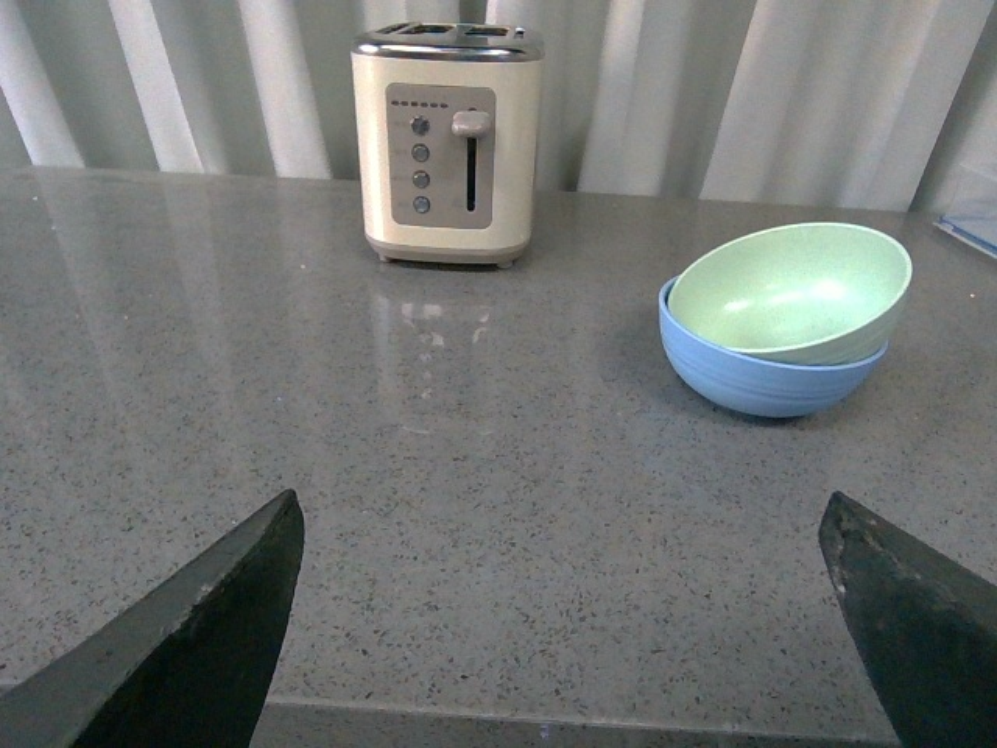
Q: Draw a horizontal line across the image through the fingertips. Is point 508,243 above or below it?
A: Point 508,243 appears above the fingertips in the image.
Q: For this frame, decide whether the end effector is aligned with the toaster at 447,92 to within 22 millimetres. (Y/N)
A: N.
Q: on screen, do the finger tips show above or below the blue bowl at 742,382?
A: The finger tips appear below the blue bowl at 742,382 in the picture.
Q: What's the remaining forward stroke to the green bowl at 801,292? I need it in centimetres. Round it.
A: Depth-wise, along the approach, the green bowl at 801,292 lies in front of the fingers by 32 centimetres.
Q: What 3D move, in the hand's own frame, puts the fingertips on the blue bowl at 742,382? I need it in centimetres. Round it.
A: The fingertips will meet the blue bowl at 742,382 after a gripper-frame move of 13 centimetres to the right, 10 centimetres down and 22 centimetres forward.
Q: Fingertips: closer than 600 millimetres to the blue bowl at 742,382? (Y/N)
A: Y.
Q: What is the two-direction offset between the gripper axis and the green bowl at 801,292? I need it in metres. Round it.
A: To center the green bowl at 801,292 on the tool axis, the gripper moves 0.20 metres to the right and 0.09 metres down.
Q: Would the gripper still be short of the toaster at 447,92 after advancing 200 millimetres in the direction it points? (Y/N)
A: Y.
